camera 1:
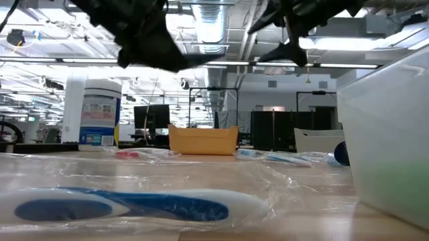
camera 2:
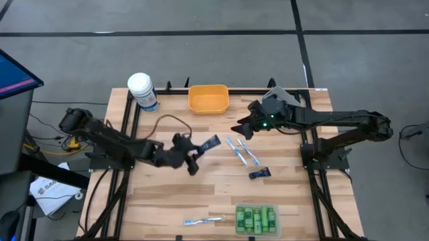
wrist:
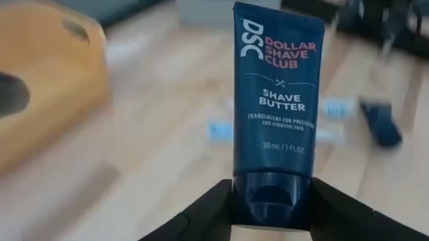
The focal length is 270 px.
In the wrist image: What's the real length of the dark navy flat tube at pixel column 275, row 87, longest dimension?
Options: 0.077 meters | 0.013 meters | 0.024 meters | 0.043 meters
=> 0.077 meters
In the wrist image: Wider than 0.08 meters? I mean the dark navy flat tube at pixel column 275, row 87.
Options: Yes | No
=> No
